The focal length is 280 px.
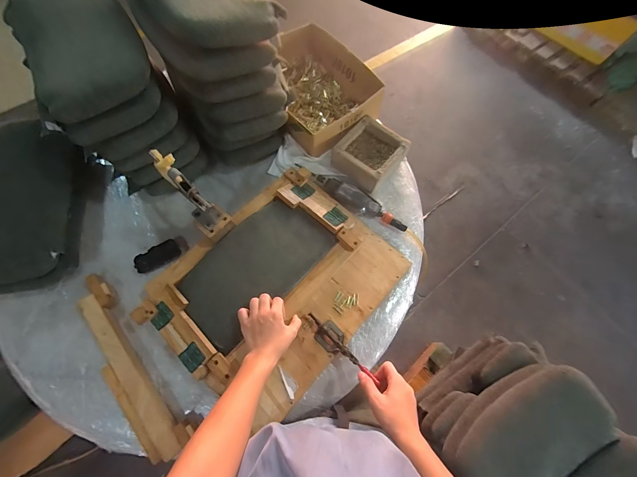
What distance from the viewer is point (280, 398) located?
1.979 feet

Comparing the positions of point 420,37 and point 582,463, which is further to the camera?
point 420,37

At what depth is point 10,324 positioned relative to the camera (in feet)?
2.19

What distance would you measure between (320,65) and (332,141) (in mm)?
333

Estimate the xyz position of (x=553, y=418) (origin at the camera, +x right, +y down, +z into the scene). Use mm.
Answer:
(588, 452, 692)

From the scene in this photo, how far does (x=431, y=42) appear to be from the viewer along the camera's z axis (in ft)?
7.47

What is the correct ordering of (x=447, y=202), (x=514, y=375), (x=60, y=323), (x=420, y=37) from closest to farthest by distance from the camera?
(x=60, y=323)
(x=514, y=375)
(x=447, y=202)
(x=420, y=37)

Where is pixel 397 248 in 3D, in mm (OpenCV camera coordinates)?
(215, 28, 755)

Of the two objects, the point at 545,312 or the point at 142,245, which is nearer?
the point at 142,245

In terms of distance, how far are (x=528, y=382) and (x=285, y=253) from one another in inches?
29.24

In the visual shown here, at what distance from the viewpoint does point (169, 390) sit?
24.39 inches

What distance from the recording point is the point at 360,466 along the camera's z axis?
0.32 meters

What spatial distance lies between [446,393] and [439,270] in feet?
2.48

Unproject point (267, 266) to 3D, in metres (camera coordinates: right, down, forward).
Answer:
(-0.121, 0.067, 0.656)

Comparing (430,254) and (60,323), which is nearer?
(60,323)

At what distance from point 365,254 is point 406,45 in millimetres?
2308

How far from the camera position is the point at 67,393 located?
24.90 inches

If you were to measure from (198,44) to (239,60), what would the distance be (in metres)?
0.08

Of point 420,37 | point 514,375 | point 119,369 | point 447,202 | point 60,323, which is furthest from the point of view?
point 420,37

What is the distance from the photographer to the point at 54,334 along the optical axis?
2.167 feet

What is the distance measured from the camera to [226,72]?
562 mm

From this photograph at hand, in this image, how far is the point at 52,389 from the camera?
646mm

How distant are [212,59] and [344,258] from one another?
50.6 cm
